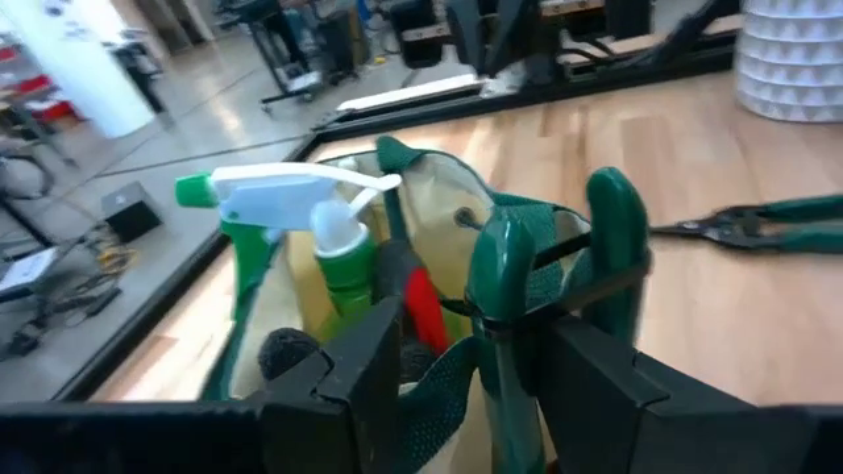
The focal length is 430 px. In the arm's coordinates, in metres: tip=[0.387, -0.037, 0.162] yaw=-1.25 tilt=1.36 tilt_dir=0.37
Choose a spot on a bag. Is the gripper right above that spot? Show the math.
Bag: pixel (435, 425)
Where the gripper would land: (475, 356)
Gap right in the image ≈ -0.015 m
Gap up in the image ≈ -0.012 m
Image right, in the arm's axes = (cos(yaw), sin(yaw)) = (cos(-1.25), sin(-1.25)) = (0.315, -0.949)
Image up, in the arm's axes = (-sin(yaw), cos(yaw)) = (0.949, 0.315)
Move = gap right * image right + gap up * image up = -0.015 * (0.315, -0.949) + (-0.012) * (0.949, 0.315) = (-0.016, 0.010) m
New position = tip + move = (0.387, -0.037) + (-0.016, 0.010) = (0.371, -0.027) m
Distance to move = sqrt((-0.016)^2 + 0.010^2) = 0.019 m
Lined up (within 0.02 m)? 0.019 < 0.02, so yes
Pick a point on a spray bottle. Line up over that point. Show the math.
Spray bottle: pixel (273, 198)
Where the gripper would land: (475, 356)
Gap right in the image ≈ -0.077 m
Gap up in the image ≈ 0.085 m
Image right, in the arm's axes = (cos(yaw), sin(yaw)) = (cos(-1.25), sin(-1.25)) = (0.315, -0.949)
Image up, in the arm's axes = (-sin(yaw), cos(yaw)) = (0.949, 0.315)
Move = gap right * image right + gap up * image up = -0.077 * (0.315, -0.949) + 0.085 * (0.949, 0.315) = (0.056, 0.100) m
New position = tip + move = (0.387, -0.037) + (0.056, 0.100) = (0.443, 0.063) m
Distance to move = sqrt(0.056^2 + 0.100^2) = 0.115 m
Lined up before moving (within 0.02 m)? 0.115 >= 0.02, so no
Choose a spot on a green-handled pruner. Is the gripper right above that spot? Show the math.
Green-handled pruner: pixel (730, 228)
Where the gripper would land: (475, 356)
Gap right in the image ≈ 0.181 m
Gap up in the image ≈ 0.176 m
Image right, in the arm's axes = (cos(yaw), sin(yaw)) = (cos(-1.25), sin(-1.25)) = (0.315, -0.949)
Image up, in the arm's axes = (-sin(yaw), cos(yaw)) = (0.949, 0.315)
Move = gap right * image right + gap up * image up = 0.181 * (0.315, -0.949) + 0.176 * (0.949, 0.315) = (0.224, -0.116) m
New position = tip + move = (0.387, -0.037) + (0.224, -0.116) = (0.611, -0.153) m
Distance to move = sqrt(0.224^2 + (-0.116)^2) = 0.252 m
Lined up (within 0.02 m)? 0.252 >= 0.02, so no
